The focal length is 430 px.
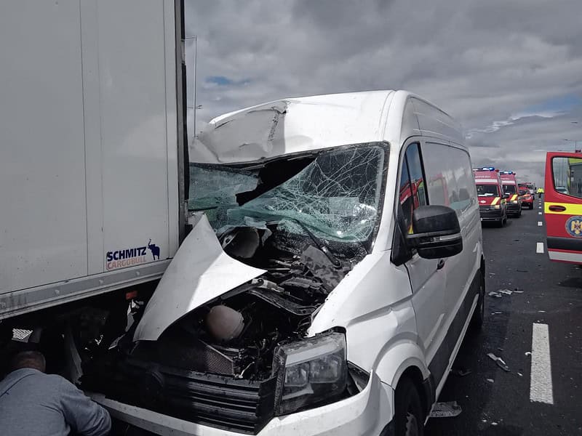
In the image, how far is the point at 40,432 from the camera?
5.68ft

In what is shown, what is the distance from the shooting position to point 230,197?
332 cm

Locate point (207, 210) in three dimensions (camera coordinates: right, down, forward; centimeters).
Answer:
(-62, -6, 325)

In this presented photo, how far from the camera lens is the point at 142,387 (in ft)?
6.66

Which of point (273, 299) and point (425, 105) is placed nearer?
point (273, 299)

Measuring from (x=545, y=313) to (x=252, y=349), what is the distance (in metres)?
5.93

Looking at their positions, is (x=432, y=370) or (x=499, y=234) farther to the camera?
(x=499, y=234)

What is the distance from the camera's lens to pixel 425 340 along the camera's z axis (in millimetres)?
2633

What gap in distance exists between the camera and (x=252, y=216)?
305 centimetres

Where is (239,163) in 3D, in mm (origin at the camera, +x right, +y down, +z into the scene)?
(-406, -429, 3432)

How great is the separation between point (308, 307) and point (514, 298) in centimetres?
637

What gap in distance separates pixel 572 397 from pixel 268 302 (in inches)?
131

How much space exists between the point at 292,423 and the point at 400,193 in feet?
4.98

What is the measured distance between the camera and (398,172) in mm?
2697

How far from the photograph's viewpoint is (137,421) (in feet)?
6.67

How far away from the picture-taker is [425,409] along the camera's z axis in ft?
8.22

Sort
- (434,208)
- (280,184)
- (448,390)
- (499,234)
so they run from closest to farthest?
(434,208) < (280,184) < (448,390) < (499,234)

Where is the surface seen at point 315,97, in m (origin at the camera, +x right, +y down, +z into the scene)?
(0.20, -0.98, 3.51)

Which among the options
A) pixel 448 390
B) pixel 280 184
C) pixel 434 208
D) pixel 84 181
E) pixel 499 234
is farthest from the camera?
pixel 499 234

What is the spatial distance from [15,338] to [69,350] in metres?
0.41

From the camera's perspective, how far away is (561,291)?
25.3ft

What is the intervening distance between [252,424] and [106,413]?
2.45 ft

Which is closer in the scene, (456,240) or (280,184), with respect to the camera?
(456,240)
